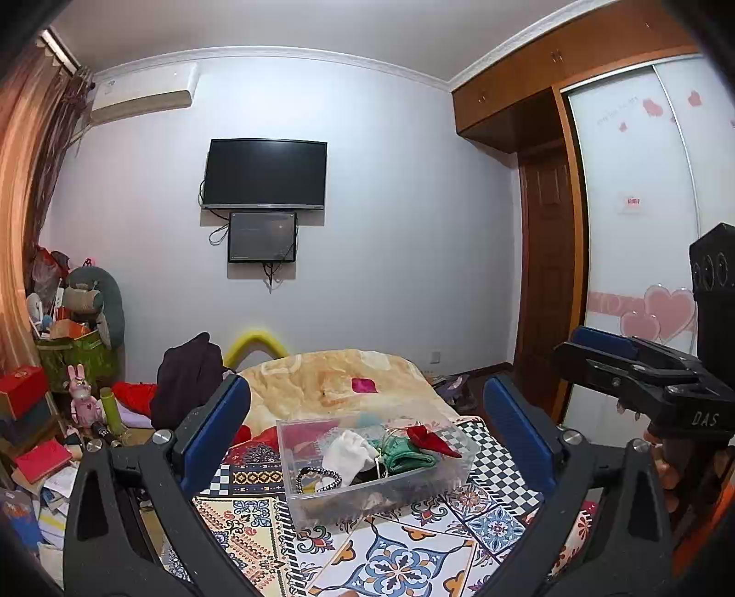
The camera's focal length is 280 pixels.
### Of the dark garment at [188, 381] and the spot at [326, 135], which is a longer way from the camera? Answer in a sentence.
Checking the dark garment at [188, 381] against the spot at [326, 135], the farther from the camera turns out to be the spot at [326, 135].

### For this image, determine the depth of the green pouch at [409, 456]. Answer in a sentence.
In this image, the depth of the green pouch at [409, 456] is roughly 0.29m.

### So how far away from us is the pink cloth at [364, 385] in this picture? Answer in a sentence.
The pink cloth at [364, 385] sits 0.93m from the camera.

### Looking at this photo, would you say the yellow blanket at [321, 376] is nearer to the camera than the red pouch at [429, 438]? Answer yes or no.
no

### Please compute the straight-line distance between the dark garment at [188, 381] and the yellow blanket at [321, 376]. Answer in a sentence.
The vector from the dark garment at [188, 381] to the yellow blanket at [321, 376] has a length of 0.46m.

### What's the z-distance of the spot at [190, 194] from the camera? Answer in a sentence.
The distance between the lens and the spot at [190, 194] is 1.37m.

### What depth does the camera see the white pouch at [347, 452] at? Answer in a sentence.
The camera sees the white pouch at [347, 452] at a depth of 0.32m.

